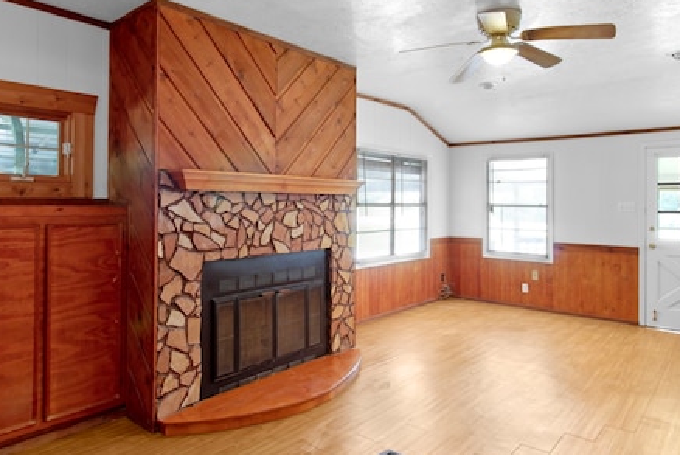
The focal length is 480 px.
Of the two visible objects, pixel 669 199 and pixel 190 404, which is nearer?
pixel 190 404

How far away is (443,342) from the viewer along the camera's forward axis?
5012 mm

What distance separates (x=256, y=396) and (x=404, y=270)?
3.43 m

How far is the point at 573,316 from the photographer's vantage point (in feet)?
20.9

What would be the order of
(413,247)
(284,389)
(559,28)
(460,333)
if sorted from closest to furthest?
(559,28), (284,389), (460,333), (413,247)

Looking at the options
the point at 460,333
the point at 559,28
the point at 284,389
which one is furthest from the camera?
the point at 460,333

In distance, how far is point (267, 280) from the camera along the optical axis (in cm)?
362

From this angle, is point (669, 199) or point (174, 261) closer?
point (174, 261)

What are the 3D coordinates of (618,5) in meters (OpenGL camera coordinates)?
(1.68, 1.35, -3.02)

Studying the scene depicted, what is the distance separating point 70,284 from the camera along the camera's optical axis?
2827mm

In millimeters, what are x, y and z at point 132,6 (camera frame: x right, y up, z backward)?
(-1327, 1409, -2917)

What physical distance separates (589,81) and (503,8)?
7.21 ft

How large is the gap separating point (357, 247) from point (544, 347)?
2.13 m

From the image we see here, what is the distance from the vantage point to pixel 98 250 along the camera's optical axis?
2.95m

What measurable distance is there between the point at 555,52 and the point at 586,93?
1440 millimetres

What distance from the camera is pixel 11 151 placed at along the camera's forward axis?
2795 millimetres

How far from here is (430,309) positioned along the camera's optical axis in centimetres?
647

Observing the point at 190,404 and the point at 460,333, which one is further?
the point at 460,333

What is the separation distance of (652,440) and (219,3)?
3.75 m

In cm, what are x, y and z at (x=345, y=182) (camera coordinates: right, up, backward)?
(3, 38, -407)

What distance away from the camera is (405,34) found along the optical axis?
3550mm

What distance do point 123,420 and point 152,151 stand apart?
1.75 meters

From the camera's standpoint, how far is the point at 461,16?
3.19m
